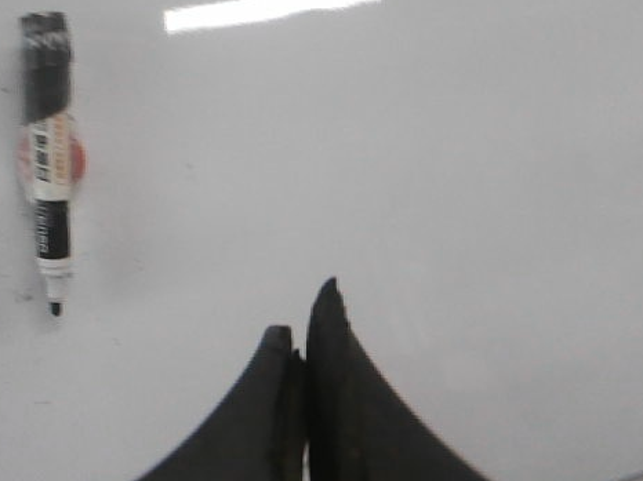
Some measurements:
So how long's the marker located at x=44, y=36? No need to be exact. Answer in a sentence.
The longest visible dimension of the marker located at x=44, y=36 is 14 cm.

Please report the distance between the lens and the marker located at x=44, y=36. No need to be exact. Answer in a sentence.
Looking through the camera, the marker located at x=44, y=36 is about 29 cm away.

